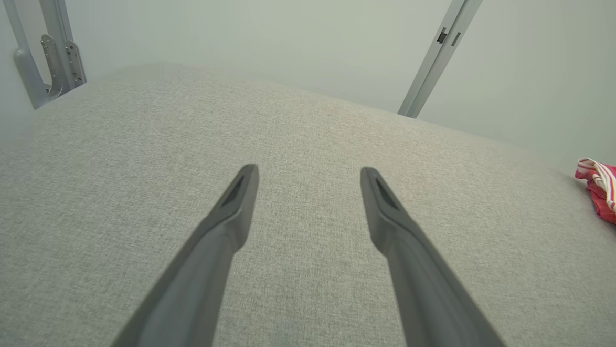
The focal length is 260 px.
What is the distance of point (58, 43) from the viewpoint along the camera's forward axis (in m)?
0.593

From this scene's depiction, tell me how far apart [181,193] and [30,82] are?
68.0 centimetres

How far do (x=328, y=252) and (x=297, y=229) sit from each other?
1.18 inches

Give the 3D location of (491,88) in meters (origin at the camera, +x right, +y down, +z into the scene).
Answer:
(0.476, -0.220, 0.650)

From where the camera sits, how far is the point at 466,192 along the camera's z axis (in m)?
0.297

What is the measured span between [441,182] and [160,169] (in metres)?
0.298

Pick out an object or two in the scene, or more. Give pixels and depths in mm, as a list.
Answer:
- slanted grey post (443, 48): 601 mm

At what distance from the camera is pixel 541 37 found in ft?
1.858

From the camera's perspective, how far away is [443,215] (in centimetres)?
26.0

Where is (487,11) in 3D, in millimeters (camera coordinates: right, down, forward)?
(401, -361, 544)

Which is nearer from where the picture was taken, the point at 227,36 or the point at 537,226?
the point at 537,226

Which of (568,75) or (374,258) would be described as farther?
(568,75)

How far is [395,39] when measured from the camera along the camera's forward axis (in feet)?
1.937

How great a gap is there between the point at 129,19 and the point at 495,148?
2.705 ft

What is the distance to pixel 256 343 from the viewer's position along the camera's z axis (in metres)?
0.150

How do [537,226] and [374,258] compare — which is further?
[537,226]

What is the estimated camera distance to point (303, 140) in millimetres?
301

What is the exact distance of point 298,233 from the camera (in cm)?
20.6
